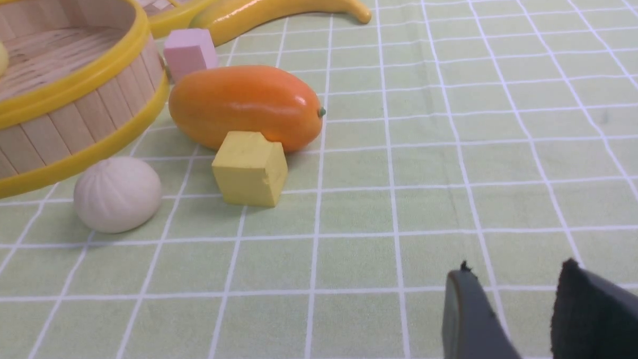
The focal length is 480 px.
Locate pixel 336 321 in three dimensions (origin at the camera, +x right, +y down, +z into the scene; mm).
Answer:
(10, 78, 264)

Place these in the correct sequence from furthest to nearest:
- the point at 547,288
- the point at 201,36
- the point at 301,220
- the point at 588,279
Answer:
the point at 201,36, the point at 301,220, the point at 547,288, the point at 588,279

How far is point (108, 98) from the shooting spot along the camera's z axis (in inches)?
14.90

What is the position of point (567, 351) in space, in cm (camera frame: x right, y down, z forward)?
(5.4, 3.7, 10.3)

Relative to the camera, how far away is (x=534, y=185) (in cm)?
31.9

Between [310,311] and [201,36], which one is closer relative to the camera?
[310,311]

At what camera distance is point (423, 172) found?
1.119 ft

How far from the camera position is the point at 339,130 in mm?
388

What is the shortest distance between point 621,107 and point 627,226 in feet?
0.408

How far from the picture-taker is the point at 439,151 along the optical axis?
0.355 metres

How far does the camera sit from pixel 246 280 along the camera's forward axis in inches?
11.46

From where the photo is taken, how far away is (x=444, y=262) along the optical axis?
0.283 meters

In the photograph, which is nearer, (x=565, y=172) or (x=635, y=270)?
(x=635, y=270)

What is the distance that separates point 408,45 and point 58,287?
36.2 cm

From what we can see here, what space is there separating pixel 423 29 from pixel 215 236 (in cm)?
31.0

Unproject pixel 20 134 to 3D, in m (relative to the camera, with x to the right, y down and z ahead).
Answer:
(-0.213, -0.032, 0.349)

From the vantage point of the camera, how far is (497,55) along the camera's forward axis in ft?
1.447

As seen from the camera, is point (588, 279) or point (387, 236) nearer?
point (588, 279)

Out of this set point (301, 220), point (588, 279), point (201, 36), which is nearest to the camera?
point (588, 279)

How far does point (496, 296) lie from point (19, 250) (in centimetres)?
31.1

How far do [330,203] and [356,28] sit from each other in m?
0.256

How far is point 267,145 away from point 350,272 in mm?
102

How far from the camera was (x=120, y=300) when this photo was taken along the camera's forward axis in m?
0.292
